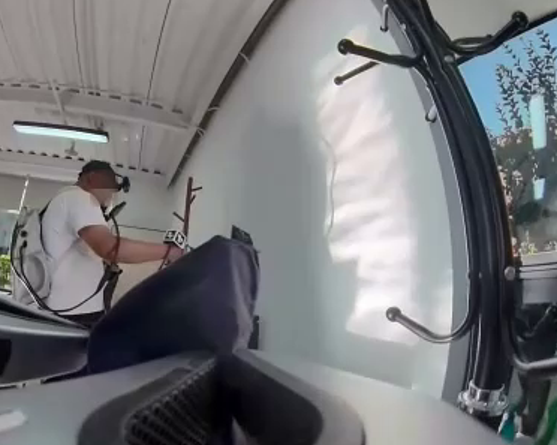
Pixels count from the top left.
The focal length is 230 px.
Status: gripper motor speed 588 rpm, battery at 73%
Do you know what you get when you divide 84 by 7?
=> 84 divided by 7 is 12.
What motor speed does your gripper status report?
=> 588 rpm
The surface at (342,333) vs the cloth at pixel (174,306), which is nearer the lens?
=> The cloth at pixel (174,306) is in front.
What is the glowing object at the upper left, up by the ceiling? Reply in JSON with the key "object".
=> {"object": "fluorescent light"}
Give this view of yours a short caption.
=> Dark fabric beside a black hook rack
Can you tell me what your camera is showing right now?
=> I see a room with pale walls where a person in a white T-shirt and a backpack rig stands at the left, with dark fabric in front of me and a black rack with curved hooks by a window on the right.
